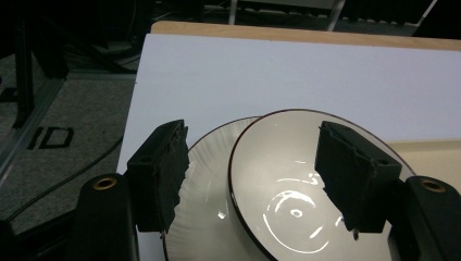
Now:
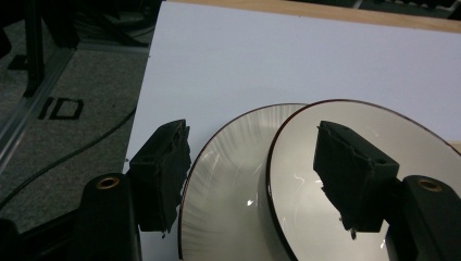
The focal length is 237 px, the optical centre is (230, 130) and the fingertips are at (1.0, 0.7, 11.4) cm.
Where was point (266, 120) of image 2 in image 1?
[239, 131]
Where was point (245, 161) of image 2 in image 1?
[221, 168]
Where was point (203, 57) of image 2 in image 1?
[185, 80]
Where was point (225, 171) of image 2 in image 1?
[203, 176]
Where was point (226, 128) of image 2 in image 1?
[203, 140]
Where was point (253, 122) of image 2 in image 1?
[227, 134]
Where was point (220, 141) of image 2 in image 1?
[197, 151]
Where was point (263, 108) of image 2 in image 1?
[236, 121]
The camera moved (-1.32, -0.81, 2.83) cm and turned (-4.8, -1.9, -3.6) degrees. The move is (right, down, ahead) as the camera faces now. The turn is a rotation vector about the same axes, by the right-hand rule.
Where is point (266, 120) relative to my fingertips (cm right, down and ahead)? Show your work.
In image 1: (239, 131)
Lens distortion: small
Without the rotation = (239, 131) rotated by (4.8, 1.9, 3.6) degrees = (247, 112)
Disparity in x = 247 - 266 = -19 px
Pixels from centre = 247 - 230 = 17 px
Depth = (focal length × move right - pixels from centre × move ahead) / disparity = (237 × (-1.32) - 17 × 2.83) / (-19) = (-312.84 - 48.11) / (-19) = -360.95 / (-19) = 19.0 cm
Right of the camera = (x - centre x) × depth / focal length = (266 - 230) × 19.0 / 237 = 2.9 cm
Down from the camera = (y - centre y) × depth / focal length = (120 - 130) × 19.0 / 237 = -0.8 cm
From the fingertips = (right, down, depth) - fingertips = (2.9, -0.8, 19.0) - (1.0, 0.7, 11.4) = (1.9, -1.5, 7.6) cm
If I closed now, would that point be between the fingertips? no
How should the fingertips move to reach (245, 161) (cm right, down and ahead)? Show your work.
In image 1: (221, 168)
Lens distortion: small
Without the rotation = (221, 168) rotated by (4.8, 1.9, 3.6) degrees = (227, 147)
Disparity in x = 227 - 245 = -18 px
Pixels from centre = 227 - 230 = -3 px
Depth = (focal length × move right - pixels from centre × move ahead) / disparity = (237 × (-1.32) - (-3) × 2.83) / (-18) = (-312.84 - (-8.49)) / (-18) = -304.35 / (-18) = 16.9 cm
Right of the camera = (x - centre x) × depth / focal length = (245 - 230) × 16.9 / 237 = 1.1 cm
Down from the camera = (y - centre y) × depth / focal length = (161 - 130) × 16.9 / 237 = 2.2 cm
From the fingertips = (right, down, depth) - fingertips = (1.1, 2.2, 16.9) - (1.0, 0.7, 11.4) = (0.1, 1.5, 5.5) cm
If I closed now, would that point be between the fingertips? no
